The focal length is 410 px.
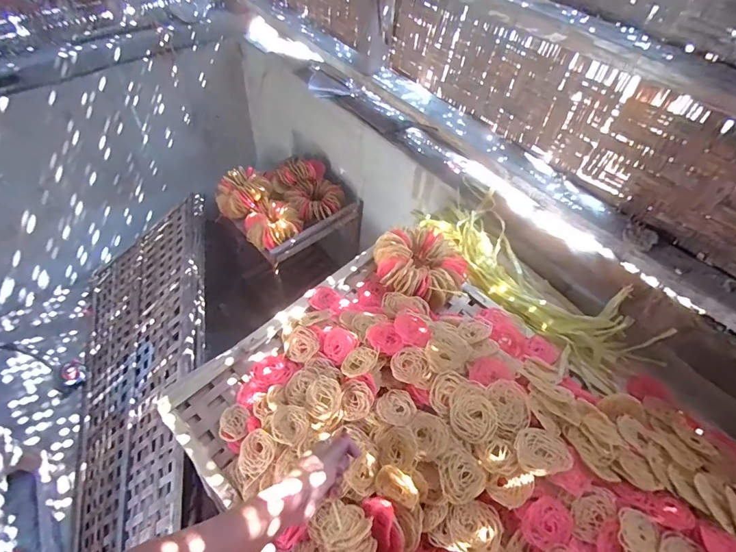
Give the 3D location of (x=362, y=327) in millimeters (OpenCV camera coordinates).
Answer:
(-11, 93, 741)

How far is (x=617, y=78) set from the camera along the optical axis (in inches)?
30.51

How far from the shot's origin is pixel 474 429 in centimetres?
59.0

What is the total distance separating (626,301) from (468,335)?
38.1cm

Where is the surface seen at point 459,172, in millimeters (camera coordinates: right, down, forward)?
(237, -273, 1103)

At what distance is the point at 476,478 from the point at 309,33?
1291 millimetres

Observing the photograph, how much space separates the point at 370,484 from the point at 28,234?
5.833 ft

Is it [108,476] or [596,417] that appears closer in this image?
[596,417]

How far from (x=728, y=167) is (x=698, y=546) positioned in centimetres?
58.9

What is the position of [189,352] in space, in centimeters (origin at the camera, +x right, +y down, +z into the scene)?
(-48.9, 20.9, 110.4)

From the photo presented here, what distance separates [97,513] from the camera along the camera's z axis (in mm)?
1155

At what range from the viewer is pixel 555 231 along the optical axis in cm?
101.1

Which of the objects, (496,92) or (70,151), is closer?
(496,92)

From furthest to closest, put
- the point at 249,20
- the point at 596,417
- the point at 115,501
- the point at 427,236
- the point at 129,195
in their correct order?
the point at 129,195
the point at 249,20
the point at 115,501
the point at 427,236
the point at 596,417

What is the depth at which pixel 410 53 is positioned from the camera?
1131mm

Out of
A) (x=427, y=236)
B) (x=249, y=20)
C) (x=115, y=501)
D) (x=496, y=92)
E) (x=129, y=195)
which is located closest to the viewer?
(x=427, y=236)

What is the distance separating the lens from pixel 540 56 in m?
0.88

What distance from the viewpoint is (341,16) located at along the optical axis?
48.71 inches

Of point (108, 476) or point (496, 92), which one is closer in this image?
point (496, 92)

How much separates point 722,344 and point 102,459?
1.64 metres

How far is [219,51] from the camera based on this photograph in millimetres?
1516

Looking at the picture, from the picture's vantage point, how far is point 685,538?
0.54 m

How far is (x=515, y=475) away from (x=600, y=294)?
1.800 ft
